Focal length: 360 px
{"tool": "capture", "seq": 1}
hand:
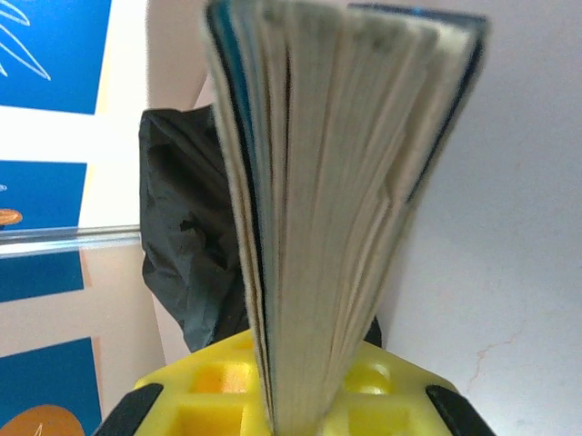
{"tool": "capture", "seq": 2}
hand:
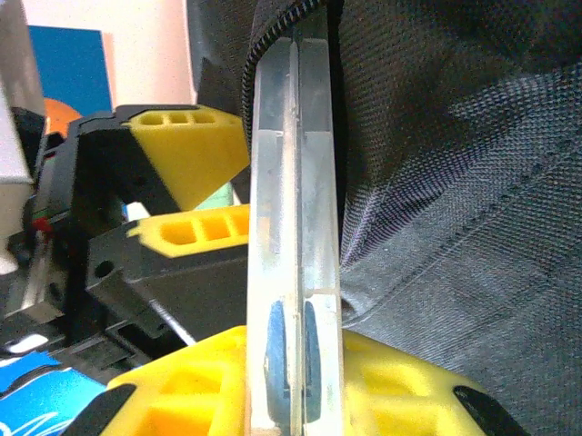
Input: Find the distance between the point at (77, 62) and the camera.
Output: ~22.7 inches.
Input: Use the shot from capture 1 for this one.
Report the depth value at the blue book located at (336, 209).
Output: ~2.2 inches.
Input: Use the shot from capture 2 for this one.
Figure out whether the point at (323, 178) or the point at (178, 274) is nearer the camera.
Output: The point at (323, 178).
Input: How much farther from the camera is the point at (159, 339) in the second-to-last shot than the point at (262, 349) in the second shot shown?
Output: 29.9 inches.
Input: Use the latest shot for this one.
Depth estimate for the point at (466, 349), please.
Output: ~5.0 inches.
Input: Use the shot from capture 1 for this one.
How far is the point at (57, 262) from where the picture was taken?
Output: ~31.5 inches.
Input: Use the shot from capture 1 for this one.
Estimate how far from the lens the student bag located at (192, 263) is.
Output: ~15.2 inches.
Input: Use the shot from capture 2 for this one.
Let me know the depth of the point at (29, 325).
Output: ~4.3 inches.
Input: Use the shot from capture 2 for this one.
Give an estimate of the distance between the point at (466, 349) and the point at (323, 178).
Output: ~3.7 inches.
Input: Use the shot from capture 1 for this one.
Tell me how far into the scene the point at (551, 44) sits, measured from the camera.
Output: ~7.2 inches.
